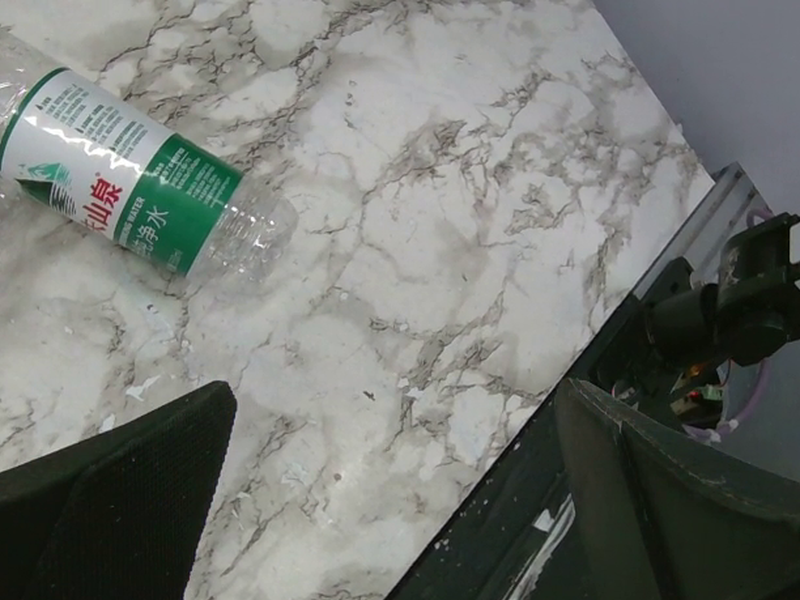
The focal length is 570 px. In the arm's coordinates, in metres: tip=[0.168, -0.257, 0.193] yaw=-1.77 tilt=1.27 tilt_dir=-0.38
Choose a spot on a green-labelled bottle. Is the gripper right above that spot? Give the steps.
Green-labelled bottle: pixel (123, 171)
Going straight down, the gripper lands at: (230, 458)
Gap right in the picture ≈ -0.074 m
Gap up in the picture ≈ 0.118 m
Picture right, in the arm's axes = (cos(yaw), sin(yaw)) = (cos(-1.77), sin(-1.77)) = (-0.198, -0.980)
Picture up, in the arm's axes = (-sin(yaw), cos(yaw)) = (0.980, -0.198)
Move = gap right × picture right + gap up × picture up = -0.074 × (-0.198, -0.980) + 0.118 × (0.980, -0.198) = (0.130, 0.049) m
Target = tip + move = (0.168, -0.257) + (0.130, 0.049) = (0.298, -0.208) m
Distance to move = √(0.130² + 0.049²) = 0.139 m
Lined up (within 0.02 m)? 0.139 ≥ 0.02, so no
